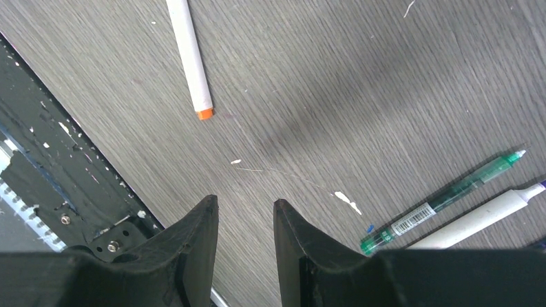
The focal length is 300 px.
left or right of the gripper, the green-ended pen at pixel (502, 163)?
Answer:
right
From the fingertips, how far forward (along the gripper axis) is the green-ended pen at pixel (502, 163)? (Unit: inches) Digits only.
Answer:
1.5
